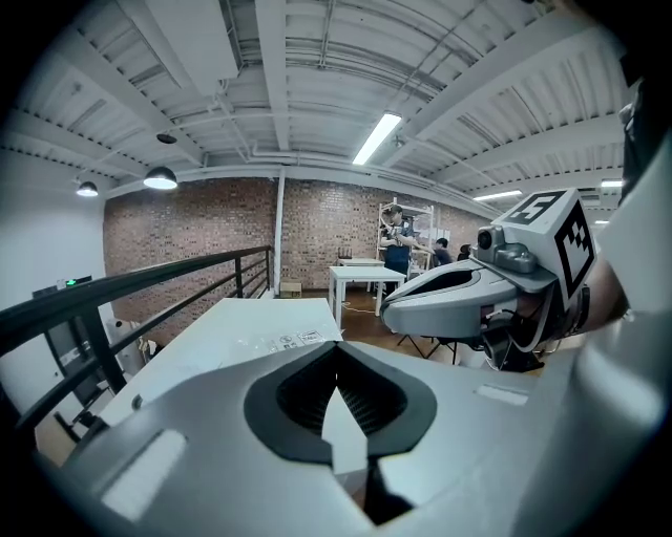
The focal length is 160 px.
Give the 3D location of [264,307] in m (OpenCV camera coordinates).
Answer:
(-0.350, 0.219, 0.729)

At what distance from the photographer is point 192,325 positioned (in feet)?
1.55

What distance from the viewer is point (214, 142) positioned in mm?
2038

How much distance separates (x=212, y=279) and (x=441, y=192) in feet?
18.14

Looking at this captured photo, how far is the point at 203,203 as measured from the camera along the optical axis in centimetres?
255.3

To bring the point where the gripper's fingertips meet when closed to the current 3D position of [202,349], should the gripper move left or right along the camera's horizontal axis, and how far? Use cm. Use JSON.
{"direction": "left", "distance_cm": 41.8}

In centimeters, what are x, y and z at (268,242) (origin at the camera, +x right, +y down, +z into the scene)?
(-129.5, -40.7, 293.3)

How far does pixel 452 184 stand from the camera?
3.32 meters

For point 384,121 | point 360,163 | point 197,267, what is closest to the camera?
point 197,267

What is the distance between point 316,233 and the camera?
306.5 cm

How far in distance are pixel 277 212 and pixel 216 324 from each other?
261.2cm

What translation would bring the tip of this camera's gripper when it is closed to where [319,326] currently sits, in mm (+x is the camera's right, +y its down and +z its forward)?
(-67, 193, 481)

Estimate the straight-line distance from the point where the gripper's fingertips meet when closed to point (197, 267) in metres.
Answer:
1.07

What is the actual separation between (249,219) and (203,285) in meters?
1.72

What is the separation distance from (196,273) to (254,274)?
4.260 ft

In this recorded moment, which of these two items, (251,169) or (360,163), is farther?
(251,169)

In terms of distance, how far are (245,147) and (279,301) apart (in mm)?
2786

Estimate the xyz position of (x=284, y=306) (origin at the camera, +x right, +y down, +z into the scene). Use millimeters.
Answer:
(-255, 217, 759)

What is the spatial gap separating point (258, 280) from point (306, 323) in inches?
106.61

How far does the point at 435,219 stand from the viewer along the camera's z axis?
3487mm

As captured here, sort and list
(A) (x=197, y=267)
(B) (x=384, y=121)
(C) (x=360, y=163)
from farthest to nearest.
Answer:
(C) (x=360, y=163) > (B) (x=384, y=121) > (A) (x=197, y=267)

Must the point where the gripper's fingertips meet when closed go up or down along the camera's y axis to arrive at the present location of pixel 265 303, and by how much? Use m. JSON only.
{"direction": "down", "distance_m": 0.157}

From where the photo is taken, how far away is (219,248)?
9.041ft

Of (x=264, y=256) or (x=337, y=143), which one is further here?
(x=264, y=256)

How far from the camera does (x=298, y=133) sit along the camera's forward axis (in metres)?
2.17

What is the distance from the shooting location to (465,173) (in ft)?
7.55

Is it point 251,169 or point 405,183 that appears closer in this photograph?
point 251,169
